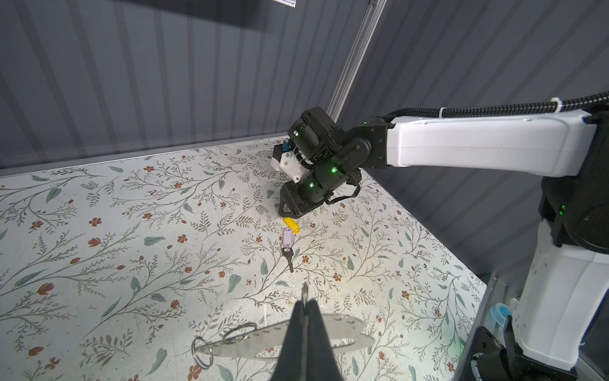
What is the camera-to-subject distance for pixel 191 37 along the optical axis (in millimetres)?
447

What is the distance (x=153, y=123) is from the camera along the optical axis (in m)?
0.512

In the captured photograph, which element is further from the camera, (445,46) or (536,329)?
(445,46)

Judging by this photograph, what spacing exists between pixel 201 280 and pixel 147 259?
0.315ft

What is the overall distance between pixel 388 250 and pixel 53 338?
601mm

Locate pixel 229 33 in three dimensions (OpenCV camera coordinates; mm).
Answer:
(-171, -334, 486)

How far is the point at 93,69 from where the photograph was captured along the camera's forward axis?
15.28 inches

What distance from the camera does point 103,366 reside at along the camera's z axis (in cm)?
26.5

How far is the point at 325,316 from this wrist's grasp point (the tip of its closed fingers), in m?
0.300

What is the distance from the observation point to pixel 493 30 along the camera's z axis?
0.500m

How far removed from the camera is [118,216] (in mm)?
390

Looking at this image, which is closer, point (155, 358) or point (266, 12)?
point (155, 358)

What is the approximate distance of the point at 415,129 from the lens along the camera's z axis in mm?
272

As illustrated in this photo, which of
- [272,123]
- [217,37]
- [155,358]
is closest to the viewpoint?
[155,358]

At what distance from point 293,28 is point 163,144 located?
17.64 inches

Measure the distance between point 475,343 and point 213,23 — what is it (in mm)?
837

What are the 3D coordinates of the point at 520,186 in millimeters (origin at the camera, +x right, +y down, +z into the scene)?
(544, -9, 535)

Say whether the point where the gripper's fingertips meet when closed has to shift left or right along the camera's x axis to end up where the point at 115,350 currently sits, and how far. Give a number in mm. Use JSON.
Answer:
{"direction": "left", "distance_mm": 246}

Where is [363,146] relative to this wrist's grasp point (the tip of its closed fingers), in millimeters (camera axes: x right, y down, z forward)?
(83, -107, 203)

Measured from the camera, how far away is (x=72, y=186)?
1.308ft

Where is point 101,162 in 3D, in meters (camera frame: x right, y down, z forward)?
(-0.432, -0.054, 0.453)

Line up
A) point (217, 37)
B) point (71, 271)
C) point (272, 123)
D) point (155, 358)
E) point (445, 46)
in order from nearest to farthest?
1. point (155, 358)
2. point (71, 271)
3. point (217, 37)
4. point (445, 46)
5. point (272, 123)

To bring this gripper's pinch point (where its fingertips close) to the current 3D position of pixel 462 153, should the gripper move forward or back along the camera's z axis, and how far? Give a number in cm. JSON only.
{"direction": "forward", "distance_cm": 16.4}

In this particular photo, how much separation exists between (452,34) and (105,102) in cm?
82.6

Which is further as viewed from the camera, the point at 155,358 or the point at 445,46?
the point at 445,46

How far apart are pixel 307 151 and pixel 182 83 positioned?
14.12 inches

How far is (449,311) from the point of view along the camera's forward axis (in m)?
0.484
